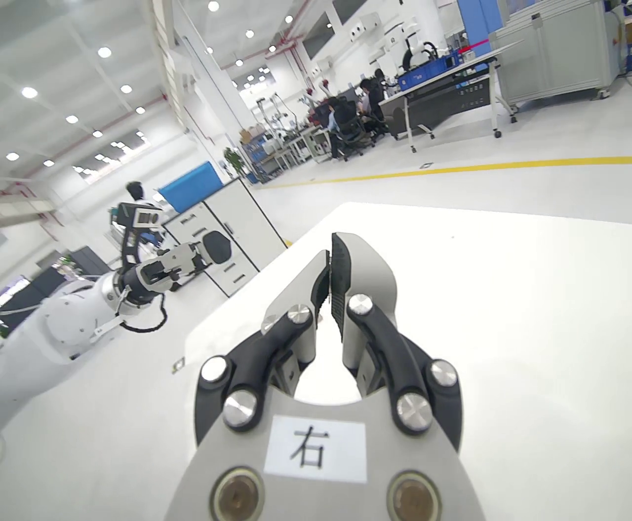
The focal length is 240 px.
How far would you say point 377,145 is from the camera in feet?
14.09

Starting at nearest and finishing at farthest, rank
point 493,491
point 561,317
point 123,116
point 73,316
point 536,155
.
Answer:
point 493,491 < point 561,317 < point 73,316 < point 536,155 < point 123,116

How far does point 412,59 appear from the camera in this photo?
10.596 feet

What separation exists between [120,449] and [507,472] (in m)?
2.23

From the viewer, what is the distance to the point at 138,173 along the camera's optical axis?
503.1 cm

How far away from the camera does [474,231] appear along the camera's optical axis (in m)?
0.36

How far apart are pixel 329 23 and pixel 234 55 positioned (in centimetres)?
224.7

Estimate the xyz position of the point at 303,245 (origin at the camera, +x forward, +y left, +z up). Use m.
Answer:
(0.667, 0.039, 0.013)

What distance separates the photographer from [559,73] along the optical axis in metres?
1.94

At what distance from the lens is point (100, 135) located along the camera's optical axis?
463.6cm

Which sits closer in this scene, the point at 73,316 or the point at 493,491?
the point at 493,491

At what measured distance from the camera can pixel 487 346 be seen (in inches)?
9.09

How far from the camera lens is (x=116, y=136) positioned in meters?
4.78

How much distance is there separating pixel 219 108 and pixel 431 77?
345.3 centimetres

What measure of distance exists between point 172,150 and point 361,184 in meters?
4.71

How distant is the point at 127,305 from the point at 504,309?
1.679ft

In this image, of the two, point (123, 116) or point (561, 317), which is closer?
point (561, 317)

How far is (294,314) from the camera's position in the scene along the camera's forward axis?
8.0 cm

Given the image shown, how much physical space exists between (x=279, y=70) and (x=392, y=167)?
475.3 cm

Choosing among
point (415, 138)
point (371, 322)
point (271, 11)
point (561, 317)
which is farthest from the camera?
point (271, 11)

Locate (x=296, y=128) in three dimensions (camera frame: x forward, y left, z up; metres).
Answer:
(5.235, 0.480, 2.733)

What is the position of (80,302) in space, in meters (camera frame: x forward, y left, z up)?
(0.339, 0.368, -0.081)
